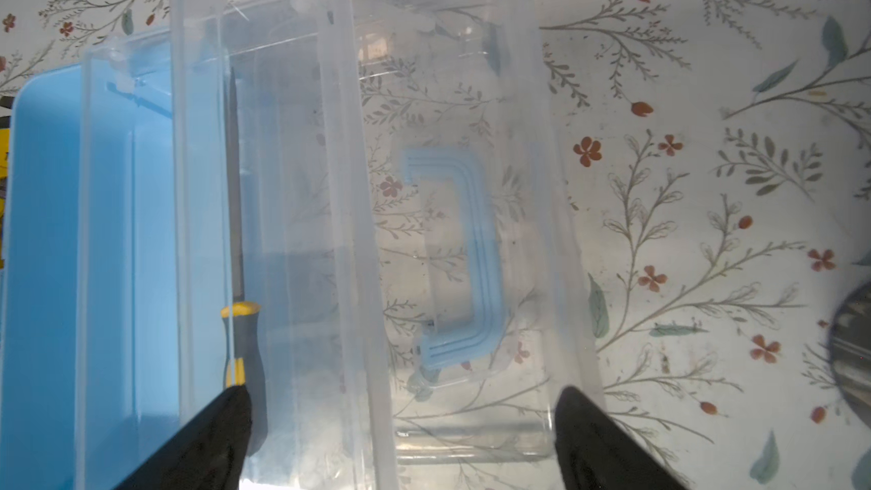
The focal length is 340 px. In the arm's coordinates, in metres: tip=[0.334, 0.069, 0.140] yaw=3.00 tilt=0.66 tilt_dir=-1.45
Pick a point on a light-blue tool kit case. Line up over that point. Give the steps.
Light-blue tool kit case: at (405, 292)
Spot straight below the gripper: (439, 330)
Offset right in the picture ≈ -0.022 m
Offset up in the picture ≈ 0.023 m
Picture right, in the arm's axes = (cos(yaw), sin(yaw)) = (cos(3.00), sin(3.00)) = (-0.990, 0.141)
Picture up, in the arm's axes = (-sin(yaw), cos(yaw)) = (-0.141, -0.990)
Move = offset right × picture right + offset up × picture up = -0.022 × (-0.990, 0.141) + 0.023 × (-0.141, -0.990) = (0.019, -0.026) m
New position = tip + move = (0.334, 0.069) + (0.019, -0.026) = (0.353, 0.043) m
Length of the move = √(0.019² + (-0.026)²) = 0.032 m
Lined up before the move (within 0.02 m)? 0.032 ≥ 0.02, so no
